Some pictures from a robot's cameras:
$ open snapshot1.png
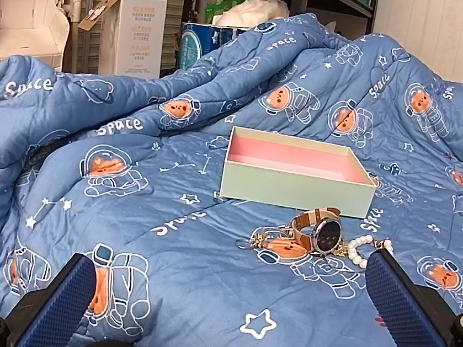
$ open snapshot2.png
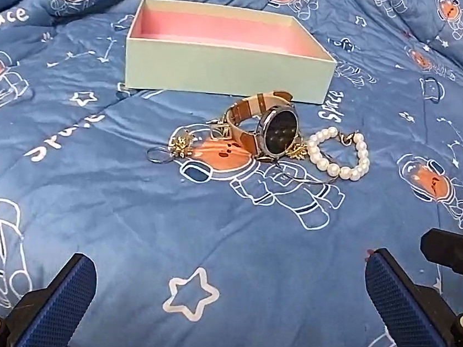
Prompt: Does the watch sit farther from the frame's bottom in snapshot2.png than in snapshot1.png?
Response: yes

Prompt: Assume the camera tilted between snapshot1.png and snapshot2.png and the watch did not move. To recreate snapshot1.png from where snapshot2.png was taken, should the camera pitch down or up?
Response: up

